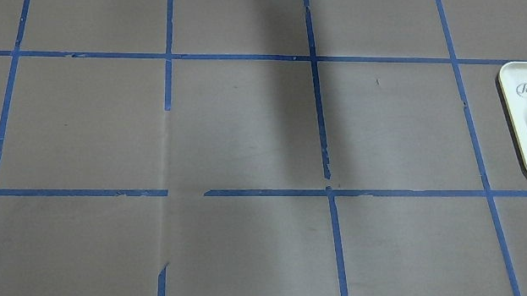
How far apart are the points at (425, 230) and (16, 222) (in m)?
0.578
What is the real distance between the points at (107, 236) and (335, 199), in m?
0.330
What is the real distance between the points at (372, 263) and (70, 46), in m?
0.577
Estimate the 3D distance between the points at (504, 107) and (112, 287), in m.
0.668
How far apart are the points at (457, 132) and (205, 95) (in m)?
0.399
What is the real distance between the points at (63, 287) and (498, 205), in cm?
62.9
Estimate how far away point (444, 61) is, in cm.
98.9
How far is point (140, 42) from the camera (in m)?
0.984
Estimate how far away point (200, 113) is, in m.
0.922
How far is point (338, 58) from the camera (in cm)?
98.5
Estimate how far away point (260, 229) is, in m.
0.830
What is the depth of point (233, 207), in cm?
84.3
